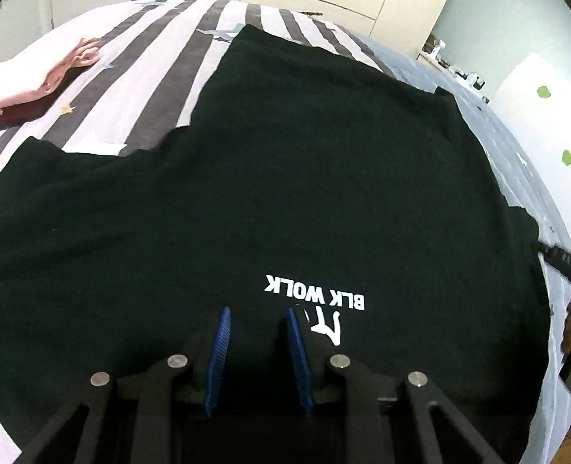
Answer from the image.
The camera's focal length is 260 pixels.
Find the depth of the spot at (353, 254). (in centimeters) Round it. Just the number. 17
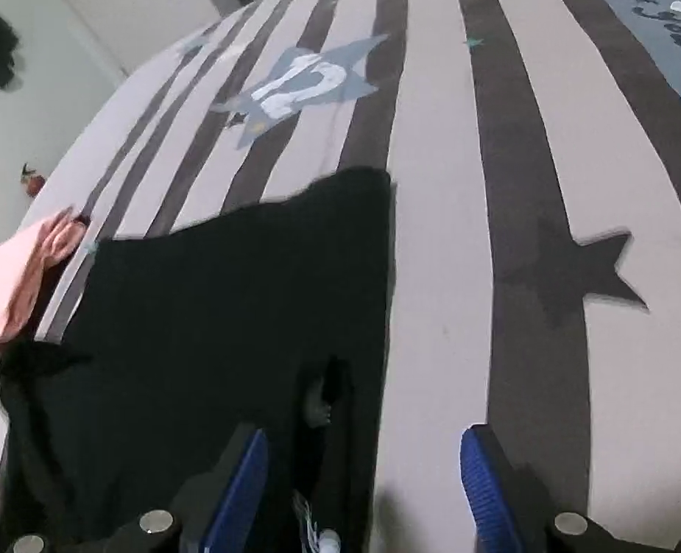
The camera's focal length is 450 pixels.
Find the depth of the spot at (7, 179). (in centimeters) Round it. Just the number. 163
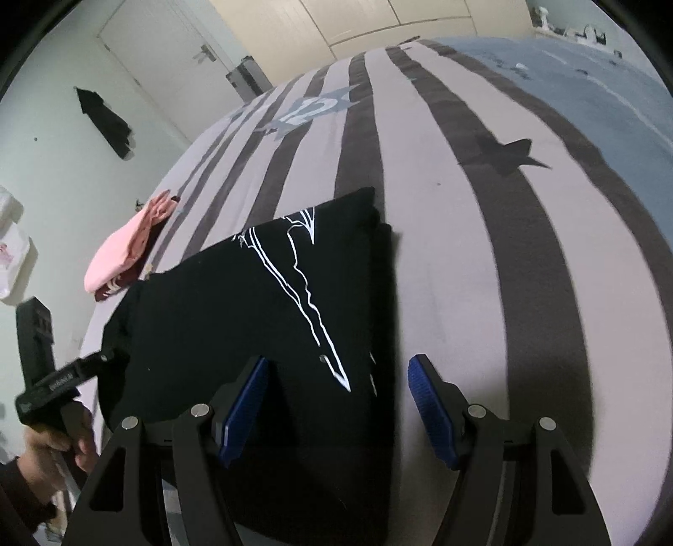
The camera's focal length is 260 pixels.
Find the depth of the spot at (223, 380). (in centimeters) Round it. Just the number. 12
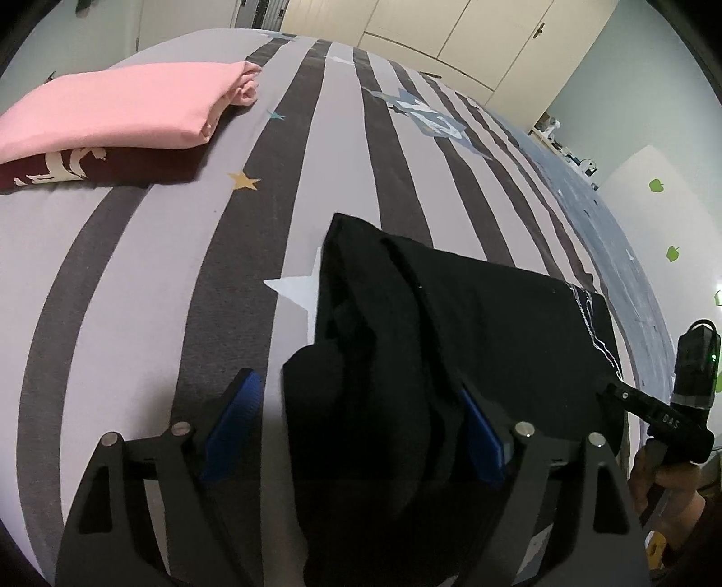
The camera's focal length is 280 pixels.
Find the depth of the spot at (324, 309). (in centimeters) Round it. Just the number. 13
